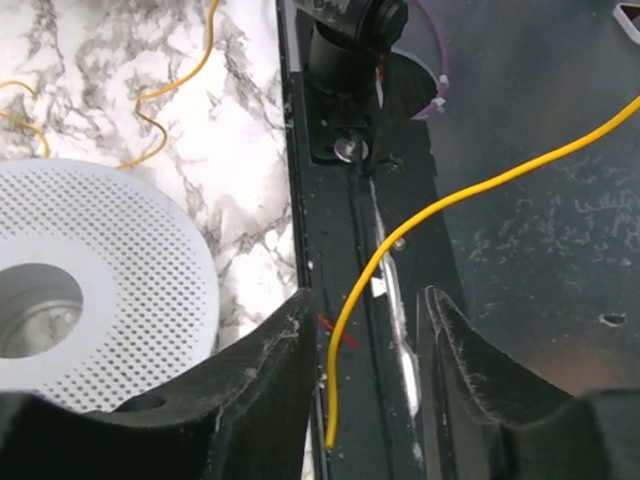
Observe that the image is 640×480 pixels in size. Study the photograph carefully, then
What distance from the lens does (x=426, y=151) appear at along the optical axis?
1.622 feet

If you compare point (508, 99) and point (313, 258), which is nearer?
point (313, 258)

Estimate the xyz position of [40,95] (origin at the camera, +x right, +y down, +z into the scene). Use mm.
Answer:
(-222, -117, 466)

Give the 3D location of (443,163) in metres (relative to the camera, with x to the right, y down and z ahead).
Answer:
(0.115, -0.071, 0.491)

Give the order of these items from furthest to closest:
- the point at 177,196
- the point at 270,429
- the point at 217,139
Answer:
the point at 217,139 > the point at 177,196 > the point at 270,429

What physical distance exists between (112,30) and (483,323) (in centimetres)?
41.7

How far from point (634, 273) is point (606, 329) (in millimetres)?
73

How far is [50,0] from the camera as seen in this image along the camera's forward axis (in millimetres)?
520

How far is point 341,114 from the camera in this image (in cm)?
49.1

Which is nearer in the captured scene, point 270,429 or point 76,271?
point 270,429

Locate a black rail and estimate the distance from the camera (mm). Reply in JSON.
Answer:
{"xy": [362, 227], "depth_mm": 444}

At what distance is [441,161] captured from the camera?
19.39 inches

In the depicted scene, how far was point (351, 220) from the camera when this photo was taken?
44.7 cm

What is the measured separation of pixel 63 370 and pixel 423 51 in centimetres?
45.2

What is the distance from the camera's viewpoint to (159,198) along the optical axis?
355 millimetres

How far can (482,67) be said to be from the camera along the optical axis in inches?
22.42

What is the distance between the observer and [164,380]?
0.30 meters

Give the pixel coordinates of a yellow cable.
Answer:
(513,172)

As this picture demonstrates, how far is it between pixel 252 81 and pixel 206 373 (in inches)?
17.78
